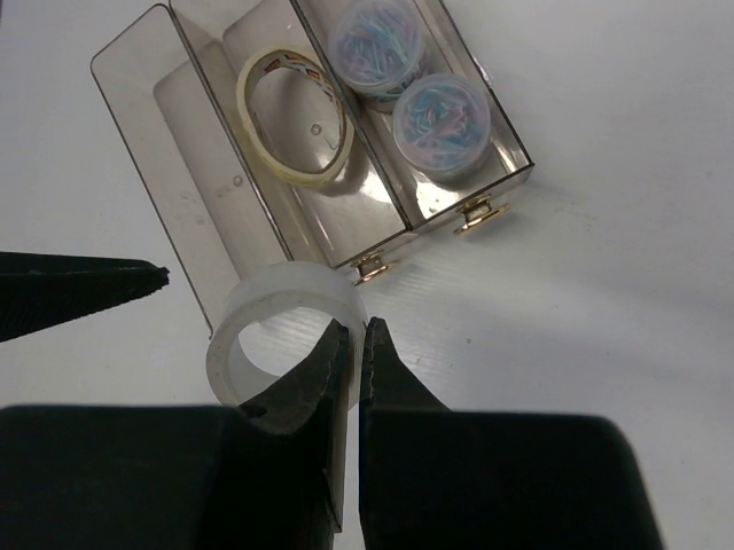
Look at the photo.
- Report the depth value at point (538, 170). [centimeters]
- Somewhere near 30.4 centimeters.
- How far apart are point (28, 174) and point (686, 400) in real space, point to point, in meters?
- About 0.583 meters.
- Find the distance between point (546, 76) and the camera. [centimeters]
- Estimated at 29.9 centimeters.
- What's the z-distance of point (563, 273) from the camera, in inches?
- I'd say 12.0 inches.
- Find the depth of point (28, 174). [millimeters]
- Point (28, 174) sits about 430 millimeters away.
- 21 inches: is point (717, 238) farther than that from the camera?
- No.
